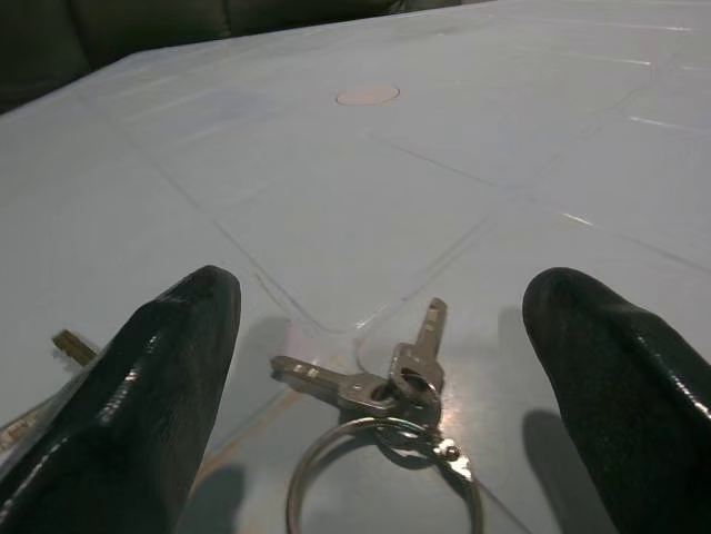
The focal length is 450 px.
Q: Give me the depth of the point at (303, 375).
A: Looks like 12.6 cm.
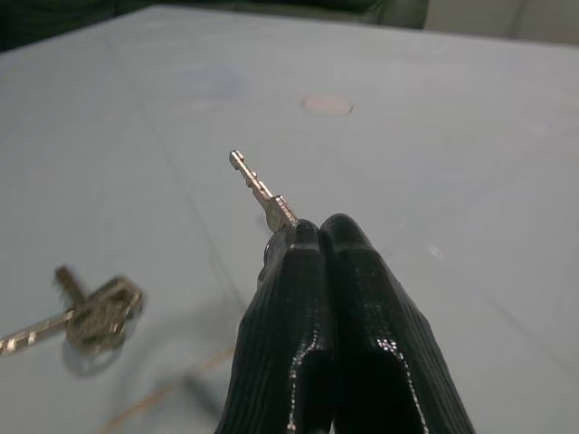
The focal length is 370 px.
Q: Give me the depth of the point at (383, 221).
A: Looks like 21.8 cm.
